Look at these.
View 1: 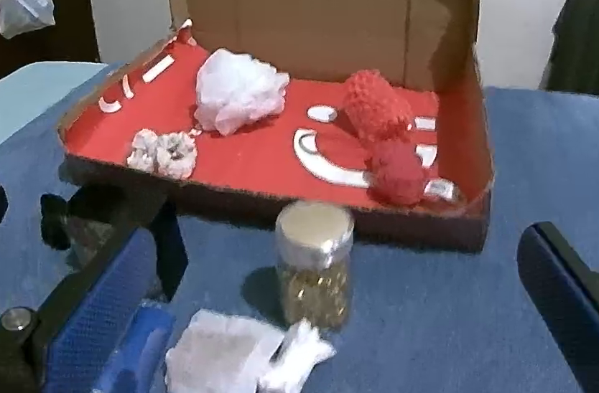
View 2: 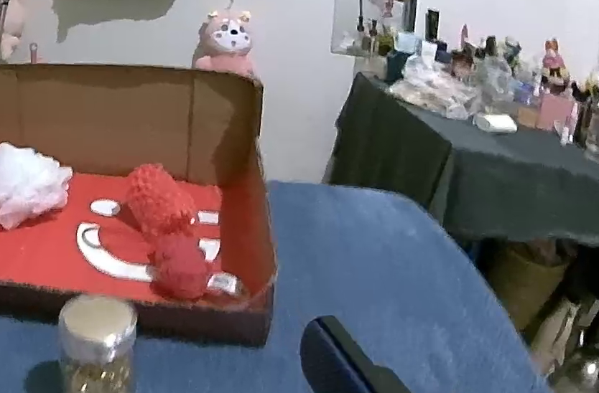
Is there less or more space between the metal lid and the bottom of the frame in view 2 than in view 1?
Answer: less
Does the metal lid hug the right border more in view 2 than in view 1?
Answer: no
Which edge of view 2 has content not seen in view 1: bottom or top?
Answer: top
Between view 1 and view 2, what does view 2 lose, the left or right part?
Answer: left
